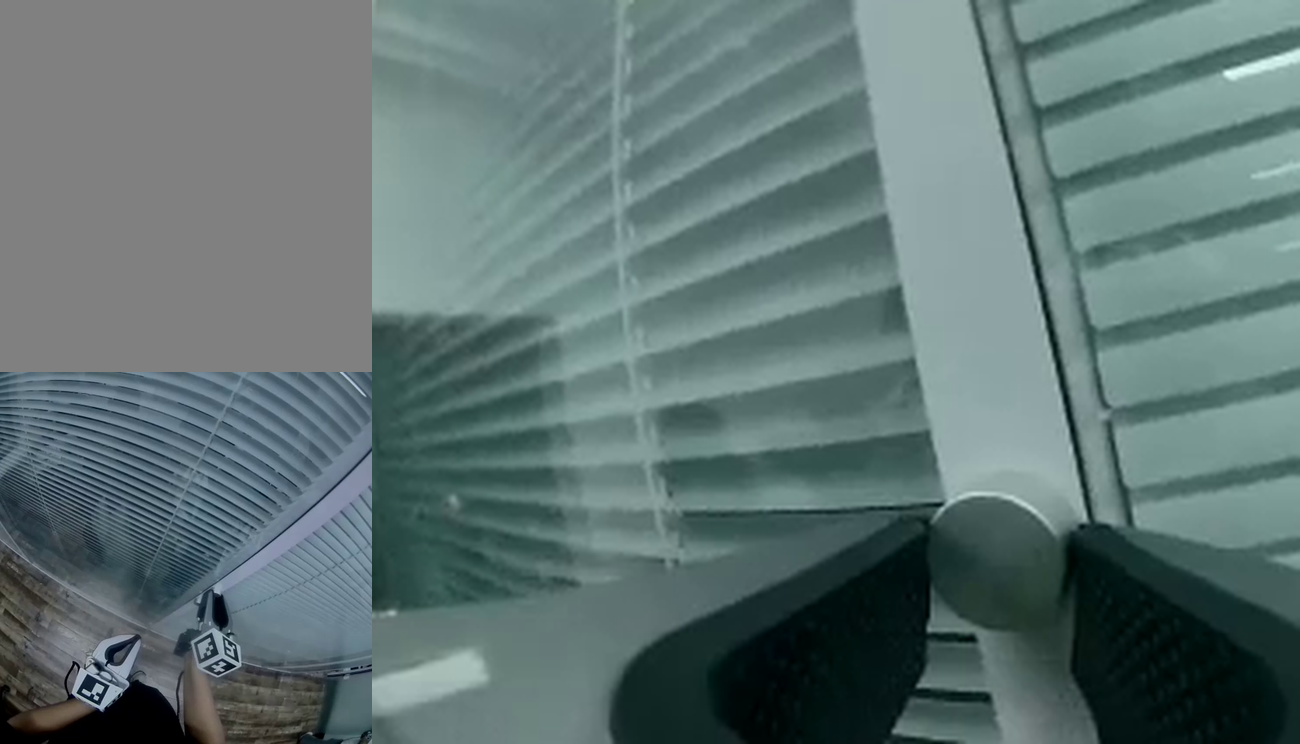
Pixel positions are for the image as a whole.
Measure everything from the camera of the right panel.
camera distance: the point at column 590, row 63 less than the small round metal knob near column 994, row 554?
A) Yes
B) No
B

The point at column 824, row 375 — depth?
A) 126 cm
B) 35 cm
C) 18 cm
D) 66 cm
C

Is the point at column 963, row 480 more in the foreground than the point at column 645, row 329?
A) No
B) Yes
B

